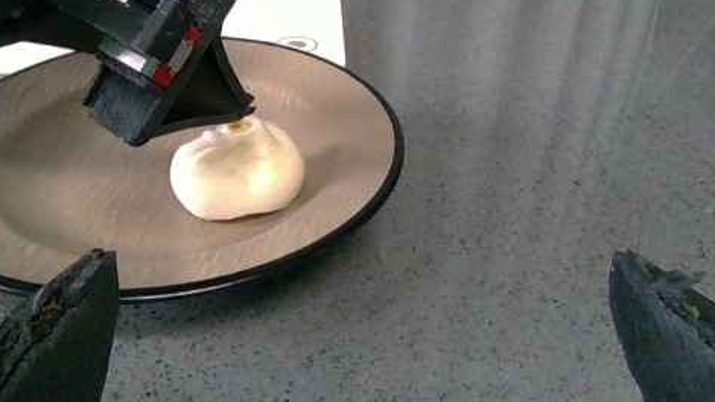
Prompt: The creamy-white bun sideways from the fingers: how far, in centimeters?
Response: My estimate is 3.3cm left.

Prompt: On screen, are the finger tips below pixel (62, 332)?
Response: No.

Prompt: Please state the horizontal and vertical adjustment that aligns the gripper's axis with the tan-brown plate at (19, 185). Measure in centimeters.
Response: It's 14.0cm left and 9.2cm down in the gripper's frame.

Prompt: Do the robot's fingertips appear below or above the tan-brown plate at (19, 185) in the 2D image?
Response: In the 2D image, the robot's fingertips are below the tan-brown plate at (19, 185).

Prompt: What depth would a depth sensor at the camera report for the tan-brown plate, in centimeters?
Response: 28.0cm, roughly.

